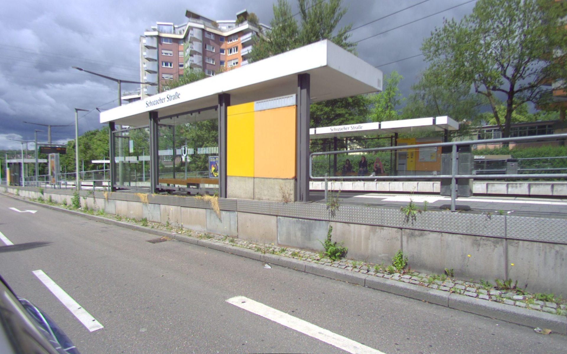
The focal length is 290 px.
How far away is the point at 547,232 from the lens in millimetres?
3180

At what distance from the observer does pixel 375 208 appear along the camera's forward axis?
14.5 ft

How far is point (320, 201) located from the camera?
557 centimetres

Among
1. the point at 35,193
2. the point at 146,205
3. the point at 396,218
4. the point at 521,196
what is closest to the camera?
the point at 396,218

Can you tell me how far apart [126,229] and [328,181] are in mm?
6806

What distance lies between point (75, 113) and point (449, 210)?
55.6ft

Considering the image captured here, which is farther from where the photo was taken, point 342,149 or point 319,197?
point 319,197

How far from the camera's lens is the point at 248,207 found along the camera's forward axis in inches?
246

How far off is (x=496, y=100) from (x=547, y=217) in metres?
33.3

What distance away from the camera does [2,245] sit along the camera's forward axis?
680cm

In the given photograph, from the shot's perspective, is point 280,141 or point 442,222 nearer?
point 442,222

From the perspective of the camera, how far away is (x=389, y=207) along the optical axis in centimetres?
434

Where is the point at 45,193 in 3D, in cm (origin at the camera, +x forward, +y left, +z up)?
(1958, 1554, -115)

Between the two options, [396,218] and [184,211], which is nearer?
[396,218]

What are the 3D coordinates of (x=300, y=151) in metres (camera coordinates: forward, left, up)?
(5.41, -0.40, 0.44)

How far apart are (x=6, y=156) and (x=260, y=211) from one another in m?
45.6

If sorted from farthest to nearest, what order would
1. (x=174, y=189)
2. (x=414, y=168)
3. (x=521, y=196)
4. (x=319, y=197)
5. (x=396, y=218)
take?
(x=414, y=168) > (x=174, y=189) > (x=319, y=197) > (x=521, y=196) > (x=396, y=218)

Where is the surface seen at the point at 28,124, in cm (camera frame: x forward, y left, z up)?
(4319, 3680, 739)

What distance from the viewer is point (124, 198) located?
10.6 m

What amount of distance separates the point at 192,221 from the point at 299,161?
3.76 meters

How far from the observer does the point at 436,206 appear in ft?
13.4

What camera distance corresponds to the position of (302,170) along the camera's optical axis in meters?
5.39

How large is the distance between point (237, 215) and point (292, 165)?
187 cm
